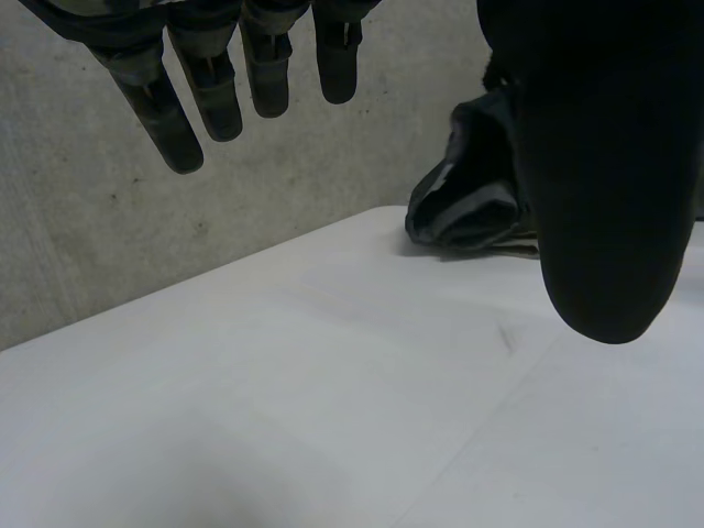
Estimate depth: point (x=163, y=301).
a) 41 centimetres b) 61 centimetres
b

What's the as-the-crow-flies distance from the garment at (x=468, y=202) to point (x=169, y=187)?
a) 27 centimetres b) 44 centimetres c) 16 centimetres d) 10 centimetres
b

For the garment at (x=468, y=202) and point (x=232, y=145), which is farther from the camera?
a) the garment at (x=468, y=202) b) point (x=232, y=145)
b

